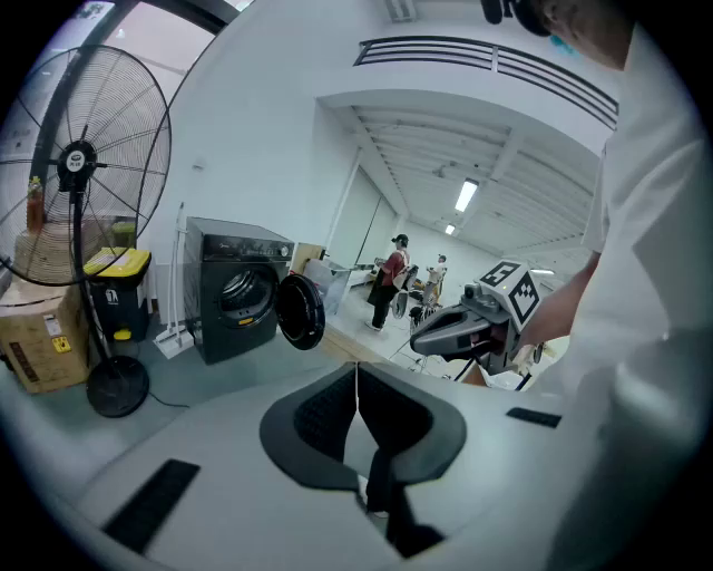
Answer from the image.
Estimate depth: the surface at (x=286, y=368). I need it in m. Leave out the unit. 1.15
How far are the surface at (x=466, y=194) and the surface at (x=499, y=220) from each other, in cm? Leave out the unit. 164
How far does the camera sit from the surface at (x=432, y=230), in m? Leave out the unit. 4.93
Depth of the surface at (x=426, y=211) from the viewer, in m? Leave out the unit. 4.70
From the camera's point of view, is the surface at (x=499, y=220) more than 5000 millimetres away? no
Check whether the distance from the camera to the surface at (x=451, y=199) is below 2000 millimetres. no
